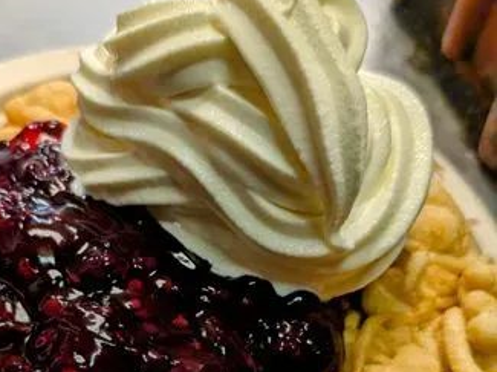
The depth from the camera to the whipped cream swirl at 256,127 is 16.7 in.
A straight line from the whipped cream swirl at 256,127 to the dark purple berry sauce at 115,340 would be 3.1 in long.
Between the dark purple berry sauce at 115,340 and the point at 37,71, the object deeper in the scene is the point at 37,71.
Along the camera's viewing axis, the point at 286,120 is 16.3 in out.
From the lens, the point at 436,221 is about 19.1 in away.
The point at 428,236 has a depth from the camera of 19.1 in.
